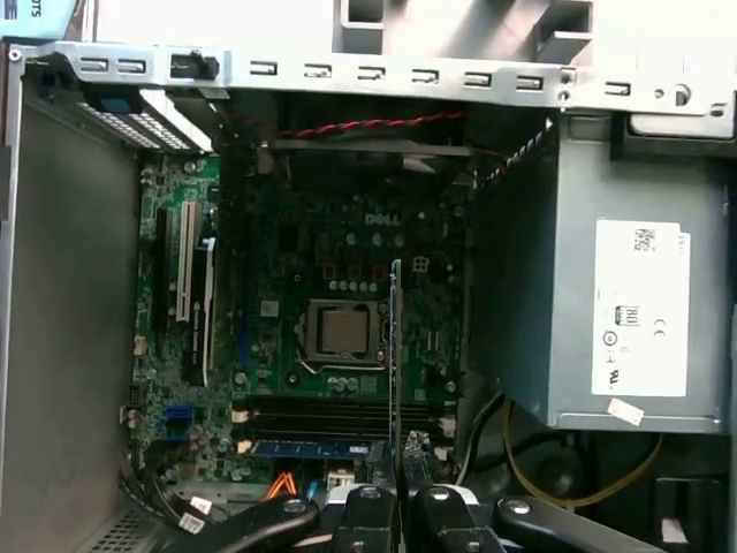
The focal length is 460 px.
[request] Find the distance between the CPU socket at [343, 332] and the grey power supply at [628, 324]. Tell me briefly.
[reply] Looks like 19.1 cm.
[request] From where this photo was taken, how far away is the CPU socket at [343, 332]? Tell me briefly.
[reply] Roughly 33.7 cm.
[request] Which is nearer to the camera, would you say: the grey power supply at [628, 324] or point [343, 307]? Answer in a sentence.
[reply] The grey power supply at [628, 324] sits closer.
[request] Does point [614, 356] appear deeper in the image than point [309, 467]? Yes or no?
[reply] No.
